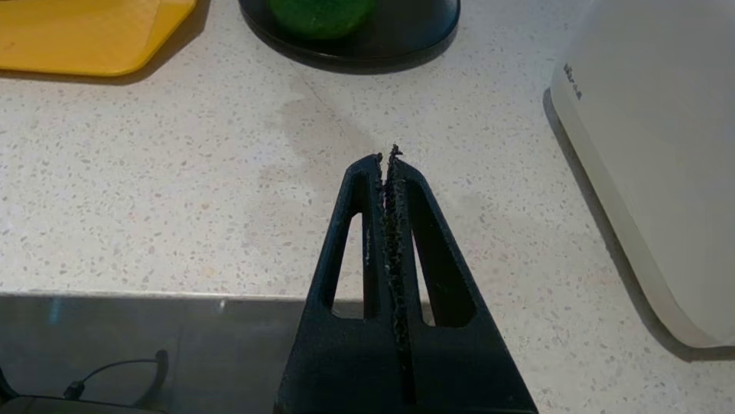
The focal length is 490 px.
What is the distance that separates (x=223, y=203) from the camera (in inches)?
12.20

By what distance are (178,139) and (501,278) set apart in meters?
0.233

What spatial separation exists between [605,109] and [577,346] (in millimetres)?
151

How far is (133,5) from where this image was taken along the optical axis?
402mm

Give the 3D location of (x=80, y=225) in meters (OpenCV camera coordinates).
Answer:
(-0.173, 0.011, 0.285)

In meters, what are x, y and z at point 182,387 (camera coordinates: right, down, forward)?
(-0.095, 0.093, 0.247)

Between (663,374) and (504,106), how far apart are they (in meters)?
0.217

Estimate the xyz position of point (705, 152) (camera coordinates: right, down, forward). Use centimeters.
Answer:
(17.0, -2.7, 25.8)

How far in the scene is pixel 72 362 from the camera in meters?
0.247

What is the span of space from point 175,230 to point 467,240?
185 millimetres

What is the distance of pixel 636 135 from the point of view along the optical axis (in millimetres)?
303

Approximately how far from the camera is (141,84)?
0.355m

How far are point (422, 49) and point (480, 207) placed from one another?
14.5 cm

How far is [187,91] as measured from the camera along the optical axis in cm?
35.9

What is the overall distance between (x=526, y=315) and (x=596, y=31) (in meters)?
0.193

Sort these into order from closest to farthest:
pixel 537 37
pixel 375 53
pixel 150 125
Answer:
1. pixel 150 125
2. pixel 375 53
3. pixel 537 37

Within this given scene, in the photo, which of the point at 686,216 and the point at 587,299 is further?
the point at 587,299

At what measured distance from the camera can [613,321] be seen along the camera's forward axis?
1.016 feet

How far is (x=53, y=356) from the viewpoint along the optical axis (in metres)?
0.247

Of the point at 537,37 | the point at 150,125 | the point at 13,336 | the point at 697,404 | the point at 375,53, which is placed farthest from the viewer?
the point at 537,37

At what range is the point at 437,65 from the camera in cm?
42.1

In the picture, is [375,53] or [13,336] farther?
[375,53]
